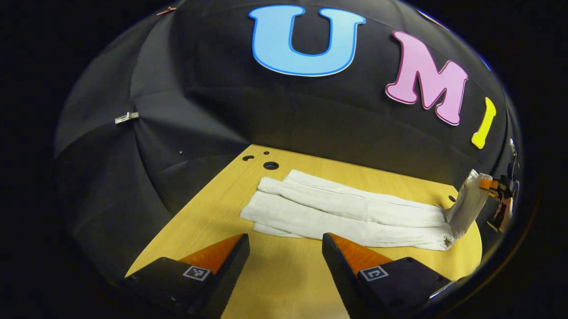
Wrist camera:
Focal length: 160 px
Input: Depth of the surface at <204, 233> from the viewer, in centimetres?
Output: 27.8 centimetres.
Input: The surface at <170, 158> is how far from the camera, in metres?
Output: 0.530 metres.
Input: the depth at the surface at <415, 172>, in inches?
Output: 19.6 inches.
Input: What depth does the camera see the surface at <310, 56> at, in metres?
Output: 0.339 metres.
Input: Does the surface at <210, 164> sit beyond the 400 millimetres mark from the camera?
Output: Yes.
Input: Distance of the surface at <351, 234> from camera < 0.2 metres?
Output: No.
